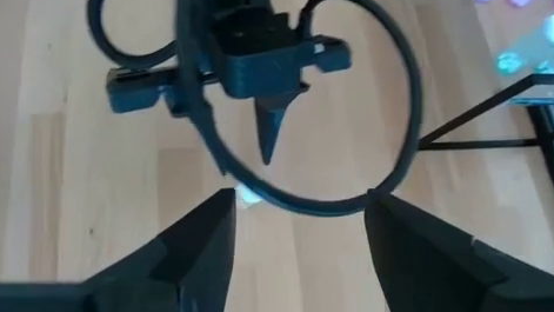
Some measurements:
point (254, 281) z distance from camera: 39.9cm
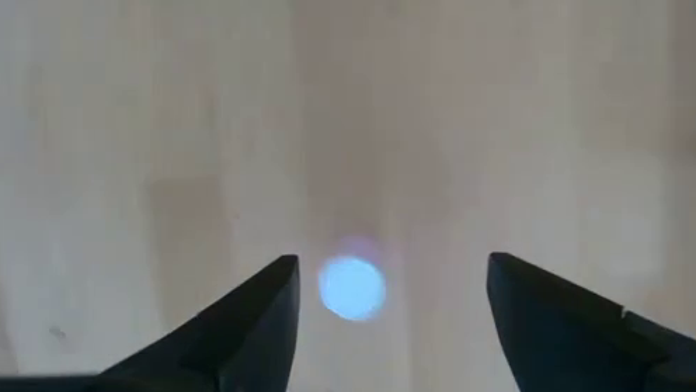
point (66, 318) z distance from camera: 27.2cm
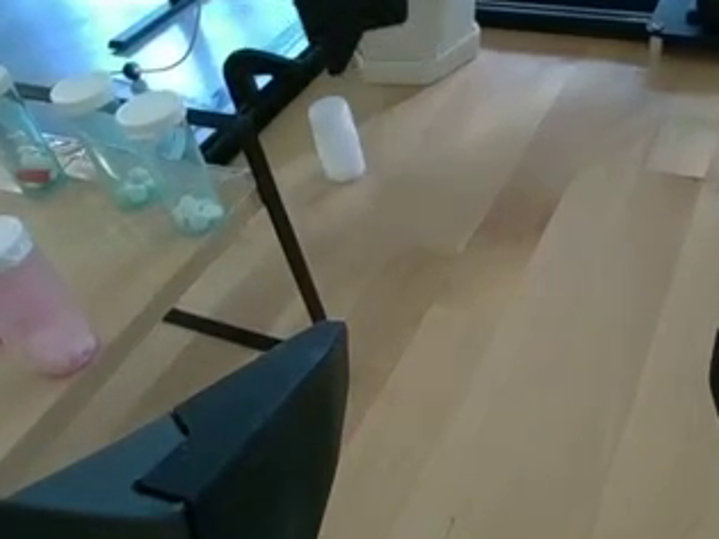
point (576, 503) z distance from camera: 36.6cm
